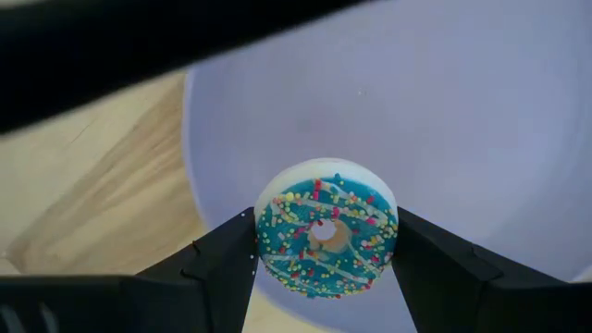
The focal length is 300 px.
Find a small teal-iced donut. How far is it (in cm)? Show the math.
Pixel: (327, 218)
Endpoints: (256, 228), (397, 228)
Size in the image = 397 - 256 = 141 px
True size ~ 4.2 cm
Distance from the camera = focal length * true size / size in the image = 300 * 4.2 / 141 = 8.9 cm
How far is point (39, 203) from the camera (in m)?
0.15
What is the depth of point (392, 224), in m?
0.09
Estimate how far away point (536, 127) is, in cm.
12.9
